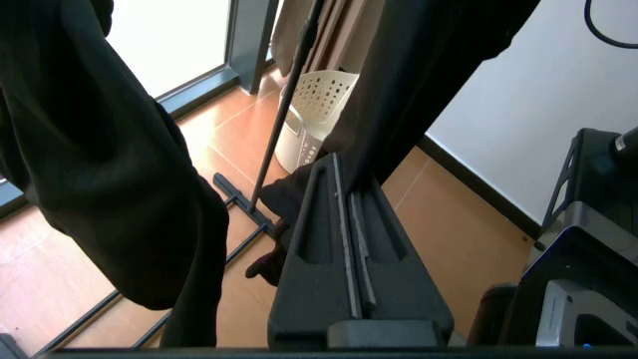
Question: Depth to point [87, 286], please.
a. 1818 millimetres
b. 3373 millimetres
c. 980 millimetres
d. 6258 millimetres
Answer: c

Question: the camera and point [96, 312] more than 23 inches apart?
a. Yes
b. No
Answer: a

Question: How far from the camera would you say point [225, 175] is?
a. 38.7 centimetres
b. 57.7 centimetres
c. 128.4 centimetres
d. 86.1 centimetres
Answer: c

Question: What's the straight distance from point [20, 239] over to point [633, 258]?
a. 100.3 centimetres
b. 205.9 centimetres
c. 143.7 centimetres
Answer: c

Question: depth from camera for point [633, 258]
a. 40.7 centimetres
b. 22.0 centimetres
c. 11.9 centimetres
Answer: a

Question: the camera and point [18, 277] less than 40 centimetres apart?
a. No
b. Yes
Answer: a

